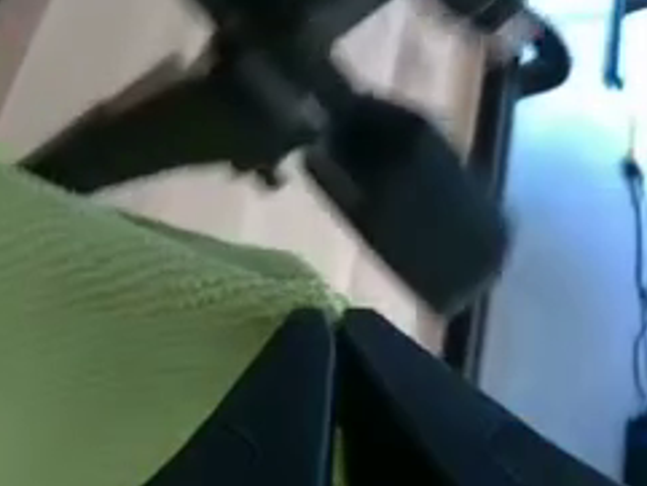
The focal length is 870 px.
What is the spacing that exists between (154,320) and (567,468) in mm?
63

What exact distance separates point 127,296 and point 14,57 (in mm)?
241

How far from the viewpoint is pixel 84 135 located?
0.722 ft

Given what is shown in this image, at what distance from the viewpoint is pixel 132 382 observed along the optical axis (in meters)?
0.119

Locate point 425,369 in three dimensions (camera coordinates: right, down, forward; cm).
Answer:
(1.0, 1.2, 8.8)

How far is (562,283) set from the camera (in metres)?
2.462

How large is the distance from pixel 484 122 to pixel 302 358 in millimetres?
553

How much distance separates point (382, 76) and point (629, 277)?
8.269 feet

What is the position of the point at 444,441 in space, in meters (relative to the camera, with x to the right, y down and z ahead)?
(0.010, 0.016, 0.073)

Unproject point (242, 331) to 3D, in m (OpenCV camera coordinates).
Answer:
(-0.011, 0.011, 0.113)

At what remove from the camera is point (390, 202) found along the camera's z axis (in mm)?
232

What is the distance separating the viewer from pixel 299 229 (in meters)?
0.453

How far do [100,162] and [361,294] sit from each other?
0.289 meters

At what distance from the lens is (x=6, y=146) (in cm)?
32.0

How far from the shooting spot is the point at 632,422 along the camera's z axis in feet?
9.078

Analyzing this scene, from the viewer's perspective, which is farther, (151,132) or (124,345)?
(151,132)

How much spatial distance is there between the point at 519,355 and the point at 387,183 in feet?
6.833

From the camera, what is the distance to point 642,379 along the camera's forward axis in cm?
284.8

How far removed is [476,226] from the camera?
9.36 inches
